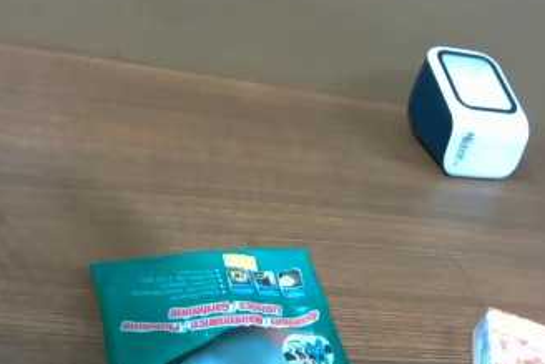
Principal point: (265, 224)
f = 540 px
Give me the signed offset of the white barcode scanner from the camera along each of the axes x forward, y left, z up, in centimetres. 50.6, -19.0, 10.3
